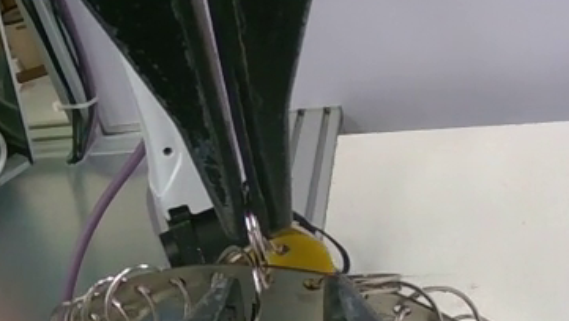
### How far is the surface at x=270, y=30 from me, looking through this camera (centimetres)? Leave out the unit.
11

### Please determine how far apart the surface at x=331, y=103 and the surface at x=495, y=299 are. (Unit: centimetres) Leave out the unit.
36

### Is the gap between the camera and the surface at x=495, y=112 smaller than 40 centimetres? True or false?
false

